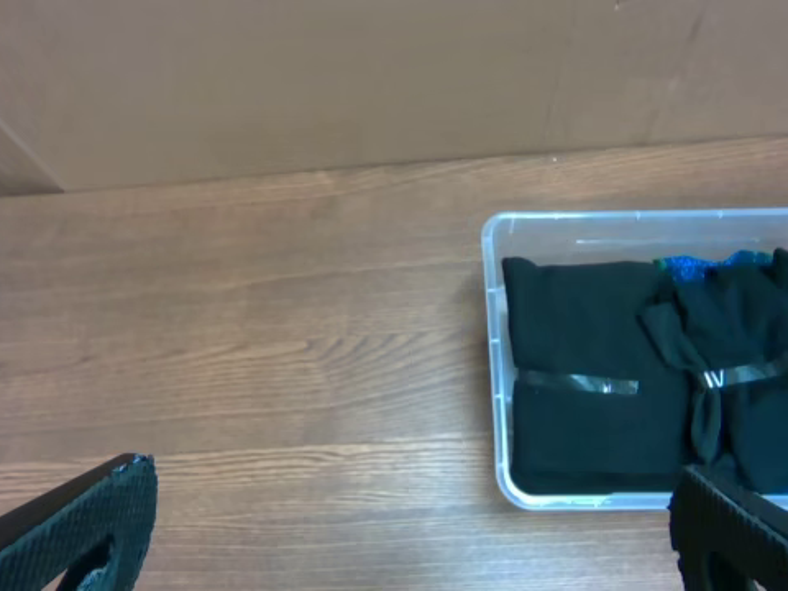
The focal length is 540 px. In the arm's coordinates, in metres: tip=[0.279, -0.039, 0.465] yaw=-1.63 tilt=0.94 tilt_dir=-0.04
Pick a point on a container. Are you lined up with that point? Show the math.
Container: at (494, 370)
Where the gripper would land if it went straight down: (417, 558)
Gap right in the image ≈ 0.067 m
Gap up in the image ≈ 0.146 m
Image right, in the arm's axes = (cos(yaw), sin(yaw)) = (cos(-1.63), sin(-1.63)) = (-0.059, -0.998)
Image up, in the arm's axes = (-sin(yaw), cos(yaw)) = (0.998, -0.059)
Move = gap right × image right + gap up × image up = 0.067 × (-0.059, -0.998) + 0.146 × (0.998, -0.059) = (0.142, -0.075) m
Target = tip + move = (0.279, -0.039) + (0.142, -0.075) = (0.421, -0.114) m
Length of the move = √(0.142² + (-0.075)²) = 0.161 m
Lined up (within 0.02 m)? 0.161 ≥ 0.02, so no
